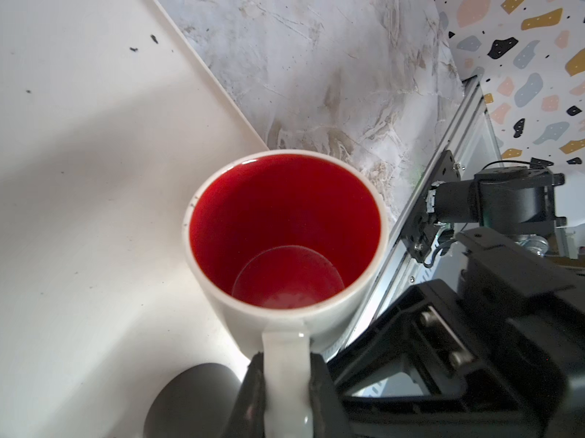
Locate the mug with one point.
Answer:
(287,212)

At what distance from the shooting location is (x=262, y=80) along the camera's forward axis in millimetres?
254

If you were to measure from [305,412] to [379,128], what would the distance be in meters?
0.358

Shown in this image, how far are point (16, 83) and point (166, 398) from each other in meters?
0.222

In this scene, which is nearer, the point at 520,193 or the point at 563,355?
the point at 563,355

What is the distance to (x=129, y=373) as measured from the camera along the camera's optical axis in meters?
0.182

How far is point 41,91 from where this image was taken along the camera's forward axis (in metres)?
0.161

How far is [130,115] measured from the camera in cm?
18.8

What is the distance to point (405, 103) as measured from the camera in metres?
0.393

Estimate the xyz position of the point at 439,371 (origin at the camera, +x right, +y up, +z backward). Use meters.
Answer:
(0.061, -0.059, -0.100)

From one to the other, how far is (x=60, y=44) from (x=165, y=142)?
3.11 inches

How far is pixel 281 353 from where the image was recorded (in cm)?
7.6

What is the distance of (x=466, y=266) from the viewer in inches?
4.27

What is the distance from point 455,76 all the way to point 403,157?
9.40 inches

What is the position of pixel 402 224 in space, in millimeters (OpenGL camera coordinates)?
(171, -9, -387)

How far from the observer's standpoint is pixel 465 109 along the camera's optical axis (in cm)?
51.4

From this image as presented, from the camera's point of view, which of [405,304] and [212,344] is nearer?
[405,304]

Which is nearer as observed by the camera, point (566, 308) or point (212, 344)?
point (566, 308)
